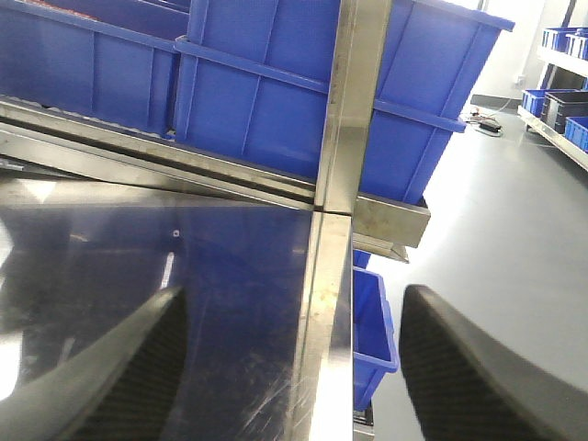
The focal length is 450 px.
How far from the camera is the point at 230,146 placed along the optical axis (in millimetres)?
790

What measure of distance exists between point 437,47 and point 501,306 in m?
1.707

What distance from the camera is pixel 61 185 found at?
69.9 cm

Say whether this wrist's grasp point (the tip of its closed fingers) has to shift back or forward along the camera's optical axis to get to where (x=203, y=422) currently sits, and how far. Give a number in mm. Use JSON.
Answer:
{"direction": "forward", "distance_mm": 242}

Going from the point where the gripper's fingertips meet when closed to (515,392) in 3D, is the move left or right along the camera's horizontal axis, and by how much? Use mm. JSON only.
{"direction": "right", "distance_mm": 35}

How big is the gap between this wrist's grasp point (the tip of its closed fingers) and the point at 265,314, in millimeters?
373

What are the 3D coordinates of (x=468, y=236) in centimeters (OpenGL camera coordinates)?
(100.3, -17.7, -261.5)

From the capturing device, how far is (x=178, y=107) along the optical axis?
2.525 feet

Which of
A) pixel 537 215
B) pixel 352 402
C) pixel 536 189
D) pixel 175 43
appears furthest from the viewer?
pixel 536 189

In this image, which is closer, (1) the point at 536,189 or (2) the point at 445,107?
(2) the point at 445,107

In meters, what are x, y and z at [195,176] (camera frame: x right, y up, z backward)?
(-0.157, 0.047, -0.736)

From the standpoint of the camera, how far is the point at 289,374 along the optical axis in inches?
16.26

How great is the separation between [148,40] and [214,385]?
1.858 ft

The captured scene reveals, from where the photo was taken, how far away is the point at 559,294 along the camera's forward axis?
2.198 meters

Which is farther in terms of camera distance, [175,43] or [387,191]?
[387,191]

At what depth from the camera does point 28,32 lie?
764mm

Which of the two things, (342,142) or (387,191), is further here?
(387,191)

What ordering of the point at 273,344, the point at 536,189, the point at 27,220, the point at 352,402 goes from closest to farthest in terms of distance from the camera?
1. the point at 352,402
2. the point at 273,344
3. the point at 27,220
4. the point at 536,189

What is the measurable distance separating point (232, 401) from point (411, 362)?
0.308 m

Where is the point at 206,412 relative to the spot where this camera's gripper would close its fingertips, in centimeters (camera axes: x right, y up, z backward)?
(-7.0, -13.7, -25.0)

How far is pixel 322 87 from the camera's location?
713 mm

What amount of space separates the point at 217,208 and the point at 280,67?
244 millimetres

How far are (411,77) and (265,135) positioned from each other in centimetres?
25.2

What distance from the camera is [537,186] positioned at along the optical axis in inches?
129.70

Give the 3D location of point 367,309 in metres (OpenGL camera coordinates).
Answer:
(0.225, -0.313, -1.378)

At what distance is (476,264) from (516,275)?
193 millimetres

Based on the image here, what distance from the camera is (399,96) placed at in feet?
2.379
